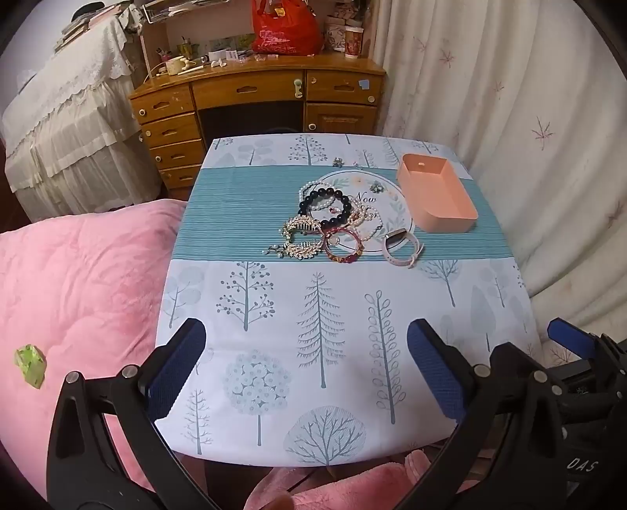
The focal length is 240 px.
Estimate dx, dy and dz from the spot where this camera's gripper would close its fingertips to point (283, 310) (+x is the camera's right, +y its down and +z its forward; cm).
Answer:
(-3.3, 5.6, 20.3)

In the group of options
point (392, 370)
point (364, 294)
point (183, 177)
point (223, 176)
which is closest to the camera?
point (392, 370)

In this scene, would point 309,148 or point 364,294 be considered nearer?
point 364,294

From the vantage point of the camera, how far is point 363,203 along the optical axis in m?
0.45

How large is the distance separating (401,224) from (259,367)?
1.123ft

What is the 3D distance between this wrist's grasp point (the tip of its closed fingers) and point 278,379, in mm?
205

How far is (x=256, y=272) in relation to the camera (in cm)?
36.7

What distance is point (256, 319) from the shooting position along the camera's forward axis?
0.33 metres

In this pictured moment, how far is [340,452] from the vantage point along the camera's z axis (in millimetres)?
220

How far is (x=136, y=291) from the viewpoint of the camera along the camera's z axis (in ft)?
1.45

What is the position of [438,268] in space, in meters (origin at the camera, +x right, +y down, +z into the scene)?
(0.227, 0.037, 0.372)

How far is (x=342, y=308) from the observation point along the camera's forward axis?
1.102ft

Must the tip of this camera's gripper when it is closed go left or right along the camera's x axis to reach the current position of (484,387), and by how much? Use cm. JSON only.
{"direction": "right", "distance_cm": 6.0}

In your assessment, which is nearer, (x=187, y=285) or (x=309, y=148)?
(x=187, y=285)

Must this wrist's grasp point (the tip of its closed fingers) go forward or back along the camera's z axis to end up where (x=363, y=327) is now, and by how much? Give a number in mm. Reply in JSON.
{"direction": "forward", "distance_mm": 189}

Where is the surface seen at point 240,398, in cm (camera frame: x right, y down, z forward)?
(-8.7, 19.7, 26.0)

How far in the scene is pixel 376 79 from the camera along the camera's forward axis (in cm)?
86.0

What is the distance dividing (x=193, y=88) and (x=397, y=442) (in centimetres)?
135.1

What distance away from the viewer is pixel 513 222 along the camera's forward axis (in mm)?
404

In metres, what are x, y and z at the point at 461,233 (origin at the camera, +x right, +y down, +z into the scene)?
(0.309, -0.028, 0.412)

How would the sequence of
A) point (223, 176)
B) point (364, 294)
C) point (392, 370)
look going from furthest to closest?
point (223, 176), point (364, 294), point (392, 370)

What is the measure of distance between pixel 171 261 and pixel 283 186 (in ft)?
0.85

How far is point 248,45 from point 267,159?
117.6 cm

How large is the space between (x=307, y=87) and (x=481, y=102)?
739 mm

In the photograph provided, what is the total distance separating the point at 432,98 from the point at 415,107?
0.310 feet

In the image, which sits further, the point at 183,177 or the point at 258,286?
the point at 183,177

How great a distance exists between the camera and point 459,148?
0.59 m
